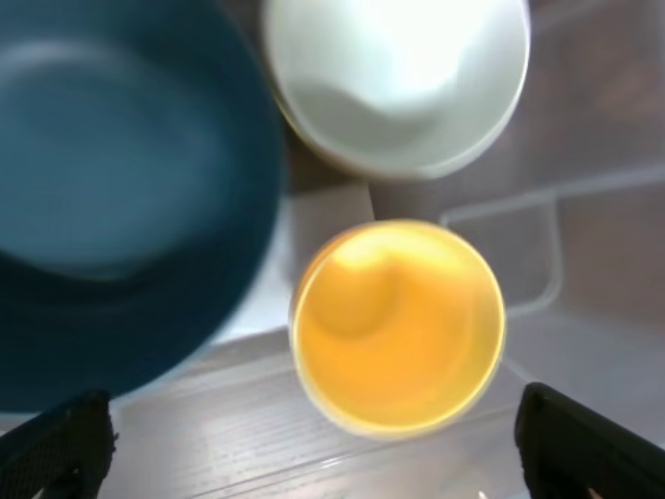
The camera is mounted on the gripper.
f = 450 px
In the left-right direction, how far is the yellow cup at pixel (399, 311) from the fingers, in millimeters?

Approximately 48 mm right.

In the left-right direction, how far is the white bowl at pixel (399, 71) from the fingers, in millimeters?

Approximately 51 mm right.

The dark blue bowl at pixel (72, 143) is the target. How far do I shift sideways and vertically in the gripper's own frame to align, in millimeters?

Go 106 mm left and 26 mm up.

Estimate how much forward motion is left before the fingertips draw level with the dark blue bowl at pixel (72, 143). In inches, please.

Estimated 5.3 in.

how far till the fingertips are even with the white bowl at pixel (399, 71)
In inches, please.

The white bowl at pixel (399, 71): 7.3 in.

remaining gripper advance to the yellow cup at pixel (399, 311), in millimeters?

118 mm forward.

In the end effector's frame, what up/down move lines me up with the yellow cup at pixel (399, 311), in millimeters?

Go 54 mm down.

